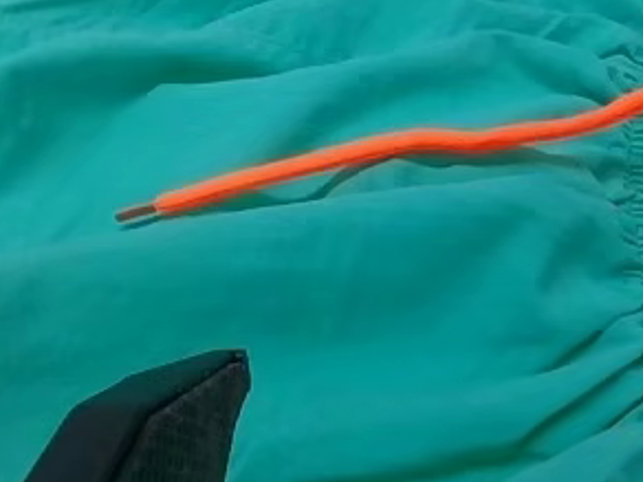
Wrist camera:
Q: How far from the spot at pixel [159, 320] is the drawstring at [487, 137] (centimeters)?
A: 9.6
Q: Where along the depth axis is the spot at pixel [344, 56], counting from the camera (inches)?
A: 10.7
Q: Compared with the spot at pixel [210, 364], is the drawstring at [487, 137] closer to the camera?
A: no
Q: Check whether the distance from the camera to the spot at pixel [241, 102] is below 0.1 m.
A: no
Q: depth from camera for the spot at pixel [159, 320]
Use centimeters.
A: 18.4
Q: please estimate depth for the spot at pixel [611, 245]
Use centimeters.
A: 20.2
